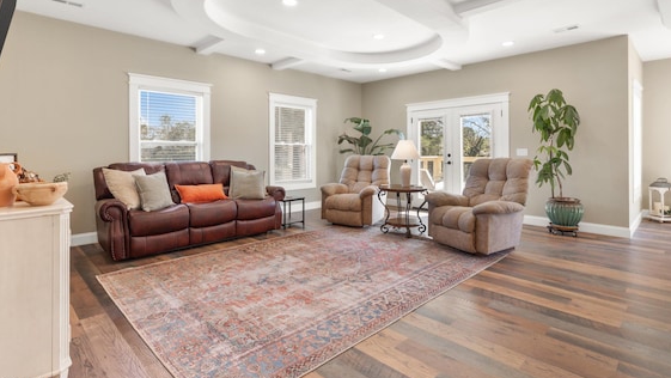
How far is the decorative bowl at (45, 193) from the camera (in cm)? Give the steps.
Edges: (15, 193), (67, 191)
Real size ≈ 25.1 cm
Size in the image = sqrt((67 - 15)^2 + (193 - 191)^2) = 52 px
Focal length ≈ 350 px
Distance = focal length * real size / size in the image = 350 * 25.1 / 52 = 168.9 cm
